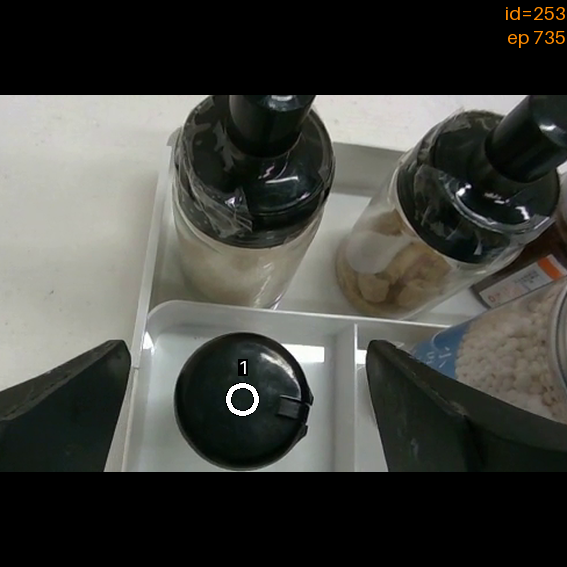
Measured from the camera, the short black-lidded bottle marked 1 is 5 inches away.
